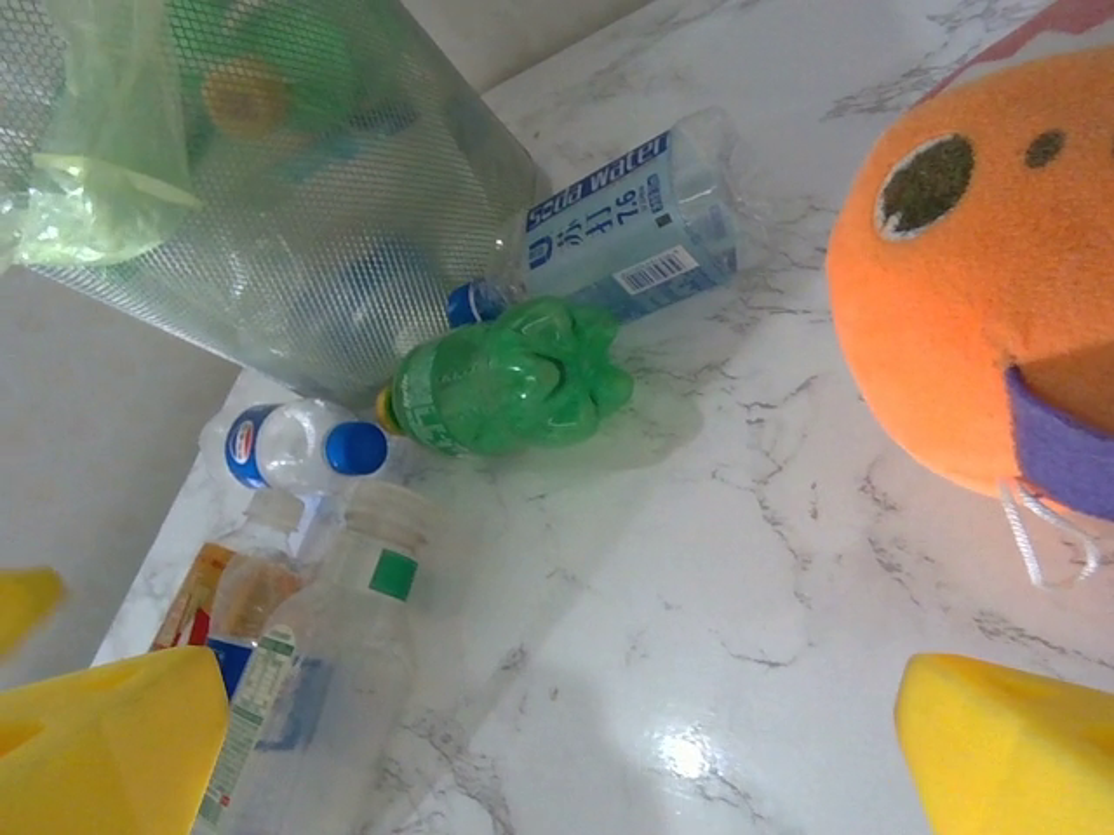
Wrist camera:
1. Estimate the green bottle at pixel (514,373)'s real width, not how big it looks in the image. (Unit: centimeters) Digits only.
5.3
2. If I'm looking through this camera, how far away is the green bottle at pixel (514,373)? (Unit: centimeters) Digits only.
26.6
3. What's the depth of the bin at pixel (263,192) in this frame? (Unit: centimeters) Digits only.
29.1
